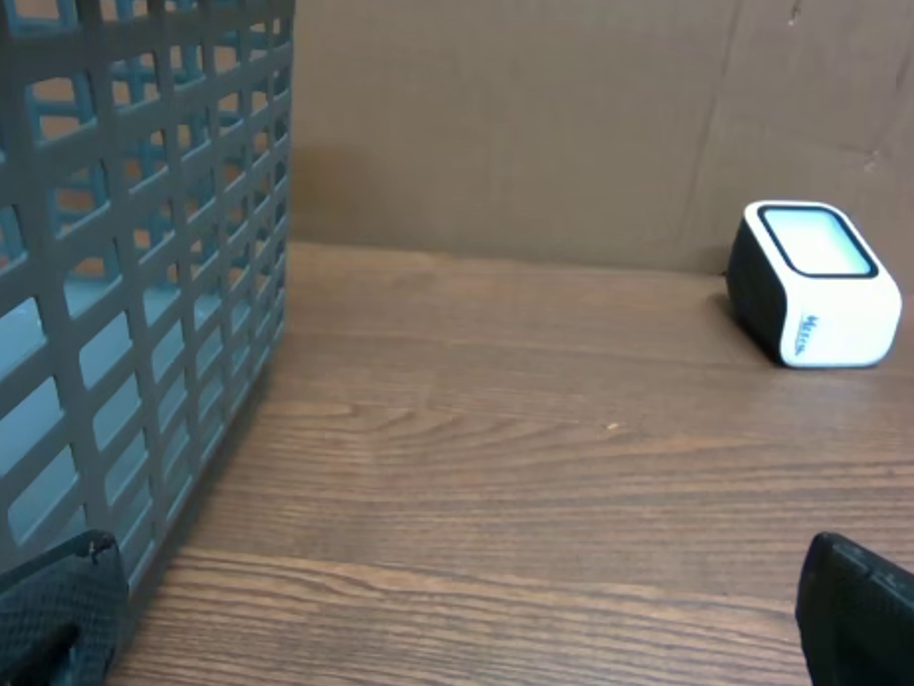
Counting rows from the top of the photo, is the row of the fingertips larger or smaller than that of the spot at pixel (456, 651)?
The row number is smaller for the fingertips.
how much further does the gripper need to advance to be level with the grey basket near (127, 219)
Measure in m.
The along-axis distance from the fingertips to the grey basket near (127, 219) works out to 0.113 meters.
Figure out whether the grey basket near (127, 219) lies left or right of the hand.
The side of the gripper that the grey basket near (127, 219) is on is the left.
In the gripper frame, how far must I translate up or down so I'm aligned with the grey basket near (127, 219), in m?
The gripper-frame vertical offset from the gripper line to the grey basket near (127, 219) comes out to 0.022 meters up.
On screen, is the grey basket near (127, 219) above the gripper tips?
Yes.
